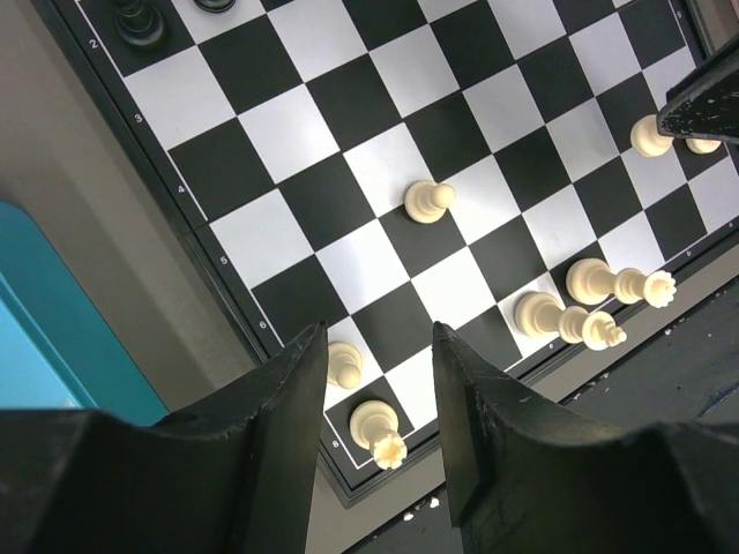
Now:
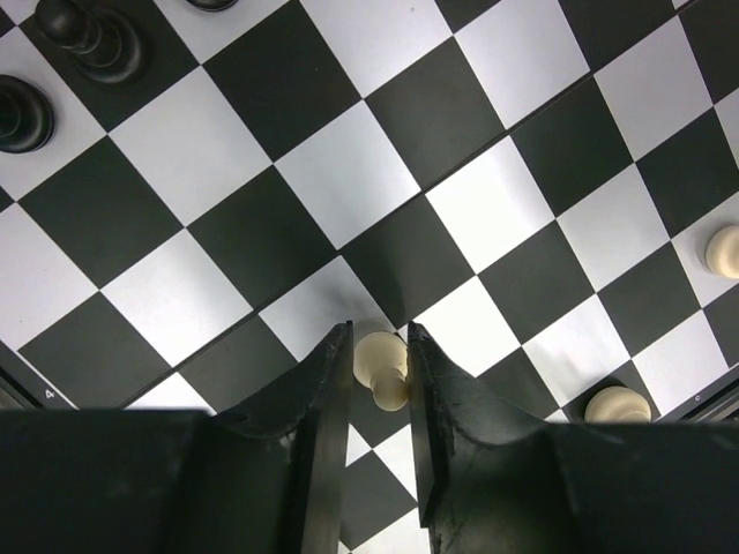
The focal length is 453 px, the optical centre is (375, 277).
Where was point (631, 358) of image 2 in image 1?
[597, 239]
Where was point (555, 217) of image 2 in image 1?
[545, 124]
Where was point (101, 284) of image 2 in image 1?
[238, 112]
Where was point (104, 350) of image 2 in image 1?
[229, 161]
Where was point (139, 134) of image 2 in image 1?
[286, 17]
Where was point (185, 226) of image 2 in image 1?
[304, 82]
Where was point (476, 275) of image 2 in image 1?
[492, 154]
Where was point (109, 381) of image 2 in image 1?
[226, 187]
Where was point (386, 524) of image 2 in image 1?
[414, 352]
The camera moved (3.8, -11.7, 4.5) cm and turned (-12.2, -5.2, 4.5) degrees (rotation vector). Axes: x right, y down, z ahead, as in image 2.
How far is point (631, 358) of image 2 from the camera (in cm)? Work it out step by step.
In image 1: (597, 239)
Lens distortion: small
Corrected for the turn = (597, 239) rotated by (12.2, 5.2, -4.5) degrees = (655, 113)
Disparity in y = 113 - 358 = -245 px
Pixels from centre = 113 - 277 = -164 px
Depth = (focal length * move down - pixels from centre * move ahead) / disparity = (453 * (-11.7) - (-164) * 4.5) / (-245) = (-5300.1 - (-738)) / (-245) = -4562.1 / (-245) = 18.6 cm
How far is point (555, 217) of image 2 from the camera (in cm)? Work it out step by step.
In image 1: (545, 124)
Lens distortion: small
Corrected for the turn = (545, 124) rotated by (12.2, 5.2, -4.5) degrees = (597, -20)
Disparity in y = -20 - 217 = -237 px
Pixels from centre = -20 - 277 = -297 px
Depth = (focal length * move down - pixels from centre * move ahead) / disparity = (453 * (-11.7) - (-297) * 4.5) / (-237) = (-5300.1 - (-1336.5)) / (-237) = -3963.6 / (-237) = 16.7 cm
